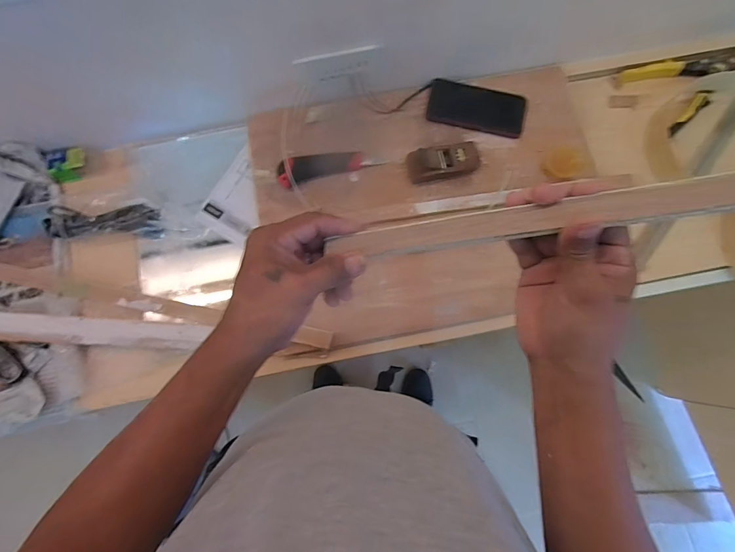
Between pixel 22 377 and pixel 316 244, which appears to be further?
pixel 22 377

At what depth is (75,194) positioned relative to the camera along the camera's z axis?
59.8 cm

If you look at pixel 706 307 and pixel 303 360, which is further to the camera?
pixel 706 307

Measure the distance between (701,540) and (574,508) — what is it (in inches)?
55.46

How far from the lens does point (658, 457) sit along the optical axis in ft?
4.125

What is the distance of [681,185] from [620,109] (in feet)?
1.640

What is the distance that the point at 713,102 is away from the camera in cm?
64.3

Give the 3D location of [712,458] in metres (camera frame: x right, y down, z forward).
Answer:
(1.067, 0.564, 1.181)

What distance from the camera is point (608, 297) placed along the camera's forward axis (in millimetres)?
263

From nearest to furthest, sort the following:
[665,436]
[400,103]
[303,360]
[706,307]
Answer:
[303,360], [400,103], [706,307], [665,436]

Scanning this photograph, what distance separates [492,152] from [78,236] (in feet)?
2.147

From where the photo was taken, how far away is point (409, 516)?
0.226m

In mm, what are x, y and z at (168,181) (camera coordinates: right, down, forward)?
(-314, -149, 601)

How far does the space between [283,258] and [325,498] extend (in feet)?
0.538

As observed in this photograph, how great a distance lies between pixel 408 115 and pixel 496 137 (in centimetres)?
14.6

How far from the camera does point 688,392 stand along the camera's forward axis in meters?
1.216

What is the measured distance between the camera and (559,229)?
267mm

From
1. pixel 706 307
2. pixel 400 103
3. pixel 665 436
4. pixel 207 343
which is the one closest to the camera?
pixel 207 343

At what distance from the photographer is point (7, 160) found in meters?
0.576

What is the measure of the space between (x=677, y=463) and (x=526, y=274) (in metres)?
1.385

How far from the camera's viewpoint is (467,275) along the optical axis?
1.804 ft

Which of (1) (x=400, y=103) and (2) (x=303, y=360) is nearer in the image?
(2) (x=303, y=360)

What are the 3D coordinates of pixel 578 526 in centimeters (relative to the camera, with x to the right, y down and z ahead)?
(16.0, 19.0, 29.0)
